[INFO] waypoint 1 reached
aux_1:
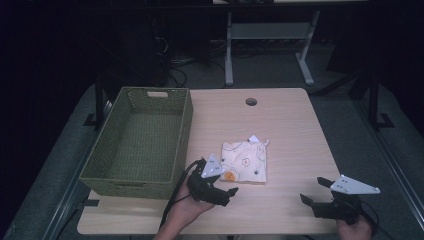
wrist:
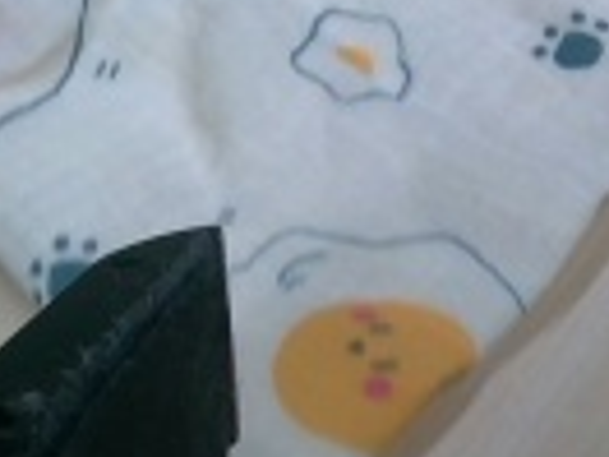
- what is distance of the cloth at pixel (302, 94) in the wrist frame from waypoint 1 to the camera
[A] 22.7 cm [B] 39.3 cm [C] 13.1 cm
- [A]
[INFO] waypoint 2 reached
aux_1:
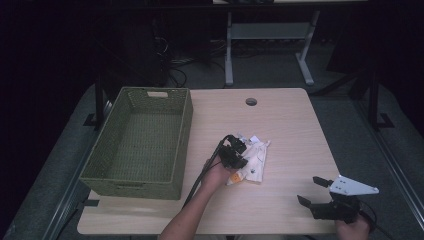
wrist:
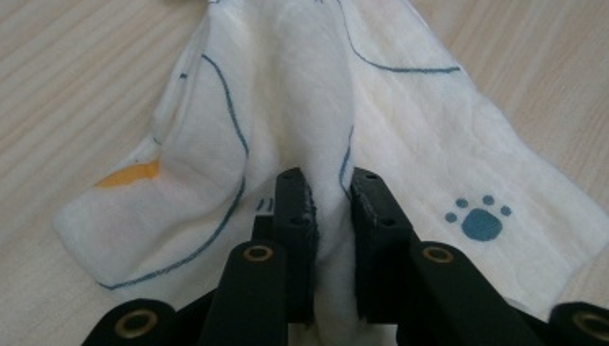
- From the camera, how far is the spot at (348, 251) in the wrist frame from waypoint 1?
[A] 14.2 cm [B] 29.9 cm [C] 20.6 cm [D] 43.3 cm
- [C]
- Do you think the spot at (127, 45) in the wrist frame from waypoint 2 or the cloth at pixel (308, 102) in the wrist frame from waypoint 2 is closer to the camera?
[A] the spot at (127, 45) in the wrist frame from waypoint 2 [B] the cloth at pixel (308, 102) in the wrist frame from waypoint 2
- [B]
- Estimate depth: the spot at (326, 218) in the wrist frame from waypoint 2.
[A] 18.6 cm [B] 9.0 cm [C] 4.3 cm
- [B]
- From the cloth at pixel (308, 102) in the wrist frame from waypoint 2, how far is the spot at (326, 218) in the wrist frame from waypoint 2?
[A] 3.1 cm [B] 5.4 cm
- [A]
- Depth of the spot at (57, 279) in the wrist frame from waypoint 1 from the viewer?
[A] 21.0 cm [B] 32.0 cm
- [A]
